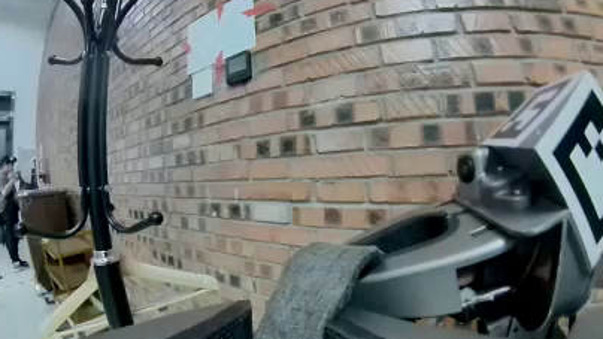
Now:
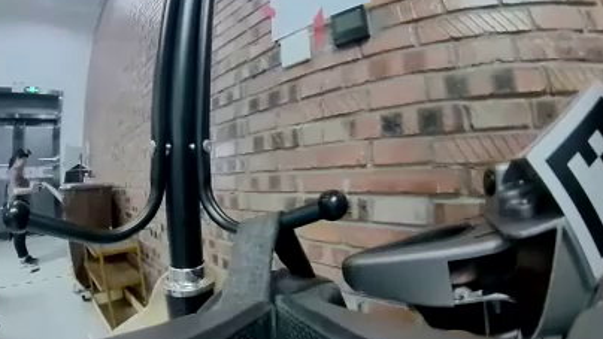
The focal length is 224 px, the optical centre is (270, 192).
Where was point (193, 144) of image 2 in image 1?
[100, 187]
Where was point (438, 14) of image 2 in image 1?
[301, 58]
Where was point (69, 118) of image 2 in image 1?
[21, 119]
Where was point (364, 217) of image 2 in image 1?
[249, 217]
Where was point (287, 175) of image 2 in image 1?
[199, 185]
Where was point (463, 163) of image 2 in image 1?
[311, 178]
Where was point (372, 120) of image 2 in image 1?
[251, 145]
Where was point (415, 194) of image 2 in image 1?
[279, 200]
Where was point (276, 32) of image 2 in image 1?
[190, 67]
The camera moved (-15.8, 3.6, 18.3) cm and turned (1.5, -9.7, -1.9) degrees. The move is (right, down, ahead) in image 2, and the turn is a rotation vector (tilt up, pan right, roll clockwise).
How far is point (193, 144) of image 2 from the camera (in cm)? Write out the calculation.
In image 1: (100, 187)
Lens distortion: too large to triangulate
Depth by eye ≈ 18.5 cm
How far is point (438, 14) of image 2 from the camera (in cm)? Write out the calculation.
In image 1: (301, 58)
Lens distortion: too large to triangulate
Depth by eye ≈ 31.3 cm
